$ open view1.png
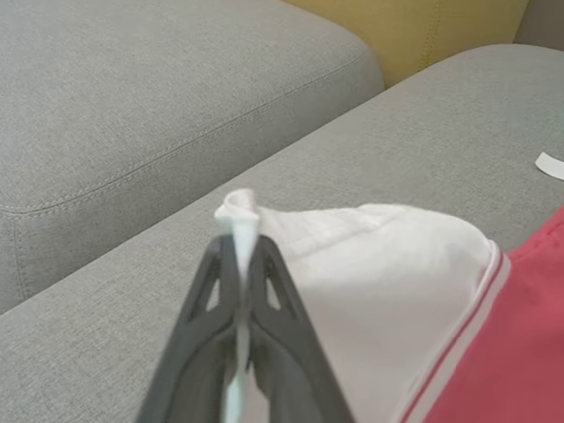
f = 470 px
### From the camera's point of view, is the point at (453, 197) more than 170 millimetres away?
Yes

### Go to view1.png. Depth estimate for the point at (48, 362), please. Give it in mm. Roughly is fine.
Approximately 236 millimetres

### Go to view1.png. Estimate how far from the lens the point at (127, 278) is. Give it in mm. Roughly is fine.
Approximately 283 millimetres

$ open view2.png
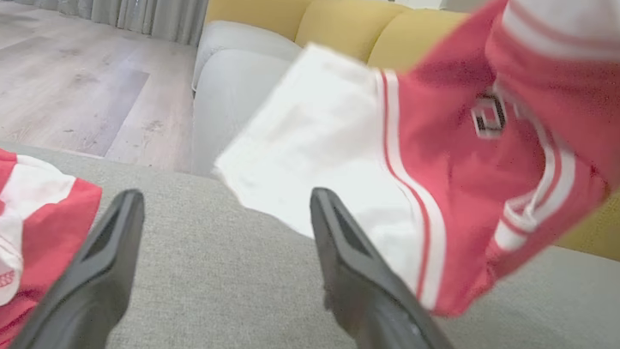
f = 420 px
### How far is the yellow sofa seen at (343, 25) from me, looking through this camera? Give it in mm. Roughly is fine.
Approximately 2003 millimetres

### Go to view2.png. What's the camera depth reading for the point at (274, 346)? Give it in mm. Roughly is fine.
Approximately 243 millimetres

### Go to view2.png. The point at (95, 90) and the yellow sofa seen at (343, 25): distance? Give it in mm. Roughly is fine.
Approximately 1165 millimetres

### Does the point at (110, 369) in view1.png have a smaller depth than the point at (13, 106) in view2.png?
Yes

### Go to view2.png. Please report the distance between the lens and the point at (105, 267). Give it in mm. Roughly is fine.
Approximately 73 millimetres

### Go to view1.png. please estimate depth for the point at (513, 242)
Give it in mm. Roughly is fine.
Approximately 301 millimetres

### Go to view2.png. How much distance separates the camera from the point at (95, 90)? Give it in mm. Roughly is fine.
Approximately 1661 millimetres

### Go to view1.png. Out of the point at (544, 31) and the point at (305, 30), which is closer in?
The point at (305, 30)

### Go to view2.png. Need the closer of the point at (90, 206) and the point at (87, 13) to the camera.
The point at (90, 206)

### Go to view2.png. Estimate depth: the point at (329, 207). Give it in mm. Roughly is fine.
Approximately 101 millimetres

